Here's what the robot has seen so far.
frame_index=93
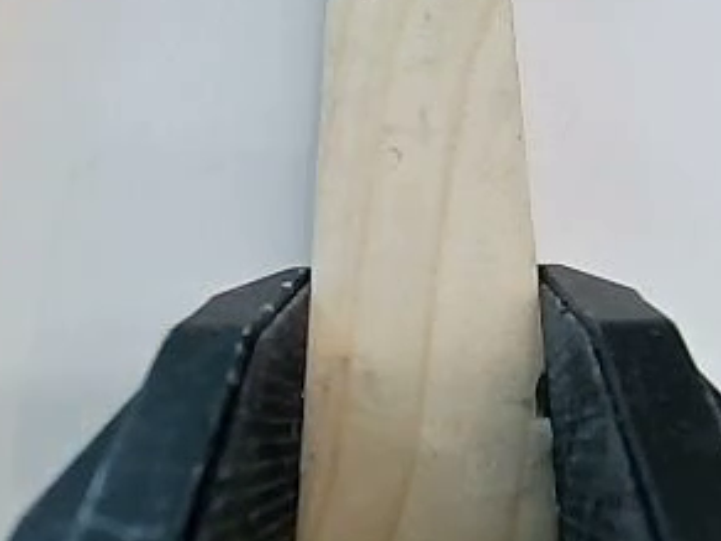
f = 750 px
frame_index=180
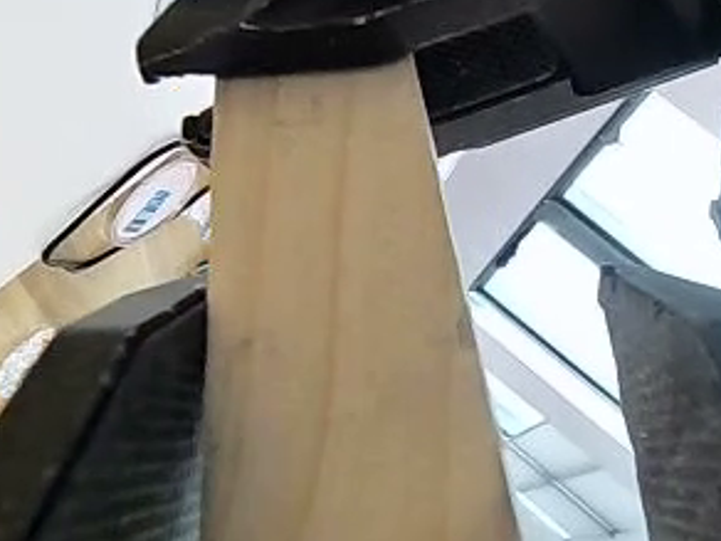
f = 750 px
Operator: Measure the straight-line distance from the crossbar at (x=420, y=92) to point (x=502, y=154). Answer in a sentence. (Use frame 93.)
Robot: The crossbar at (x=420, y=92) and point (x=502, y=154) sit about 0.015 m from each other.
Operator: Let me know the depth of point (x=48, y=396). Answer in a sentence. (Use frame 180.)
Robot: From the lens, point (x=48, y=396) is about 0.069 m away.
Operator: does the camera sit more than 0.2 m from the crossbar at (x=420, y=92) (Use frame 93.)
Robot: No.
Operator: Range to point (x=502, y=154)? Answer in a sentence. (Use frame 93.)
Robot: Point (x=502, y=154) appears at a camera distance of 0.101 m.
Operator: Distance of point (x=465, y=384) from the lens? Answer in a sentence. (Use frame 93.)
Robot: Relative to the camera, point (x=465, y=384) sits at a depth of 0.088 m.
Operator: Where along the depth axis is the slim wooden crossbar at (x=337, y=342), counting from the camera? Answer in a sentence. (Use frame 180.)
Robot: The camera is separated from the slim wooden crossbar at (x=337, y=342) by 0.092 m.
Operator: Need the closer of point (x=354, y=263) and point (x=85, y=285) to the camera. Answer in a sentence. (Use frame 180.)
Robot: For point (x=354, y=263) versus point (x=85, y=285), closer to the camera is point (x=354, y=263).
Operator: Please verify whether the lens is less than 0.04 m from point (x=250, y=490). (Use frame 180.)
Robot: No.
